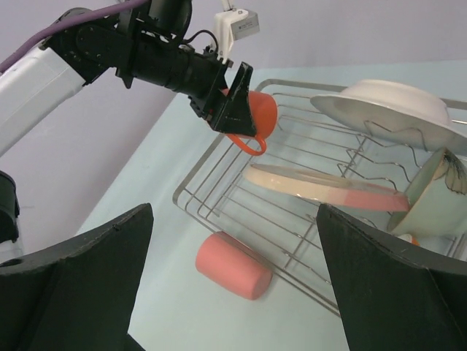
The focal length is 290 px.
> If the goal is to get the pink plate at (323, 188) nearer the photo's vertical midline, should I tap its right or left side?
right
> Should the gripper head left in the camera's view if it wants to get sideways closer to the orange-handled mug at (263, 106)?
no
